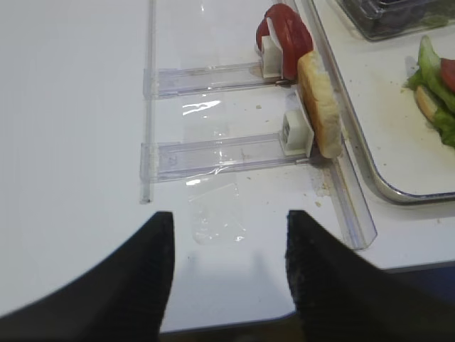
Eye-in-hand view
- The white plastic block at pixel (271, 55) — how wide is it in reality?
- 0.020 metres
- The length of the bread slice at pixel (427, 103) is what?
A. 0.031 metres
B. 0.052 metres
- A.
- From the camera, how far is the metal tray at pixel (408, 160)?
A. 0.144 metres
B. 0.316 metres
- B.
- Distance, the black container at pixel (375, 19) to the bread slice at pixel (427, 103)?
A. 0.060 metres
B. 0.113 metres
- B.
